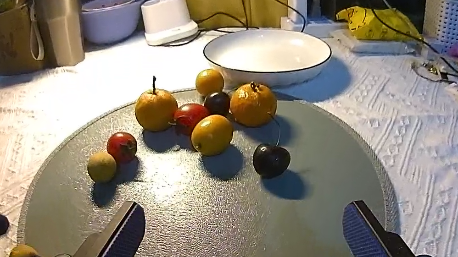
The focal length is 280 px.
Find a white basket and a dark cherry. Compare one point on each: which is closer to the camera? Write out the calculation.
White basket: at (452, 16), depth ≈ 37.8 cm
Dark cherry: at (271, 161), depth ≈ 20.9 cm
Comparison: 20.9 < 37.8
Answer: dark cherry
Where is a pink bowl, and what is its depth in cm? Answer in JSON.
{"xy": [110, 16], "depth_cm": 45.7}
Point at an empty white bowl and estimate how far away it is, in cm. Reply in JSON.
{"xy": [268, 55], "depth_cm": 41.7}
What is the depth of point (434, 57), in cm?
40.6
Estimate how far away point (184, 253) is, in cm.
16.5
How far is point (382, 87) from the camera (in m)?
0.339
